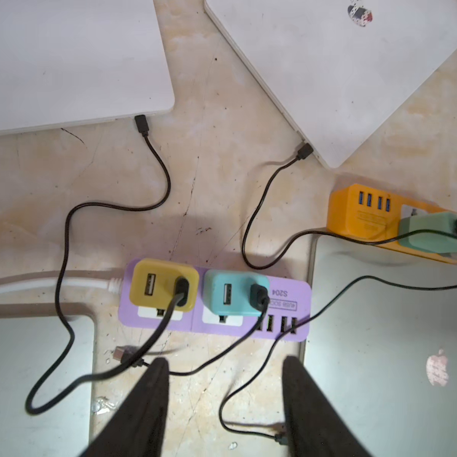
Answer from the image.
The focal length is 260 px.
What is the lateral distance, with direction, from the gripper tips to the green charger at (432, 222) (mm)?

Right by 182 mm

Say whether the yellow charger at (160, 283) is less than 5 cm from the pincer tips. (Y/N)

N

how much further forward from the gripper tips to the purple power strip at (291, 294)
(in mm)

111 mm

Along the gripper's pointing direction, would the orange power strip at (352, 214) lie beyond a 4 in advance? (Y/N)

Y

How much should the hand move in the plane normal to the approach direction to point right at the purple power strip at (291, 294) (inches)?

Right by 2.4 in / down by 2.5 in

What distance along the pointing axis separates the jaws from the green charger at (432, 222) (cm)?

13.8 cm

